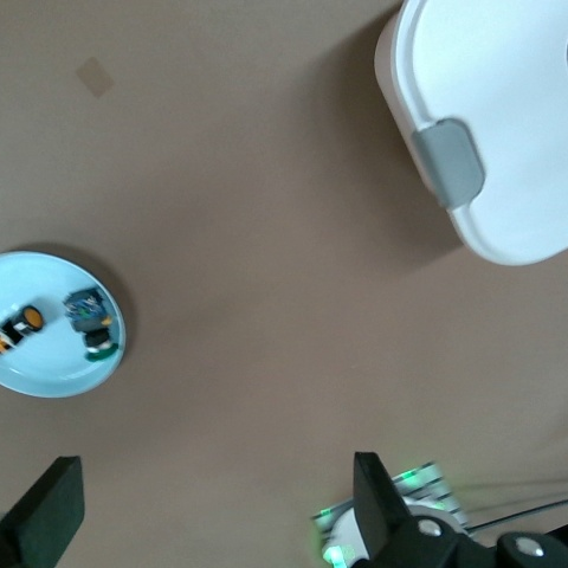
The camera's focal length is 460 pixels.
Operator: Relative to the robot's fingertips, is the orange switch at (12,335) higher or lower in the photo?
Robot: In the photo, the orange switch at (12,335) appears higher than the robot's fingertips.
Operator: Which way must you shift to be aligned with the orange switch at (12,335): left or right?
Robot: Going by the photo, left.
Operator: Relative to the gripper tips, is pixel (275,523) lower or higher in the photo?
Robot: Pixel (275,523) is lower in the photo.
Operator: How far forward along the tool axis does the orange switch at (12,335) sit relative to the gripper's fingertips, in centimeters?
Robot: Approximately 33.1 centimeters.
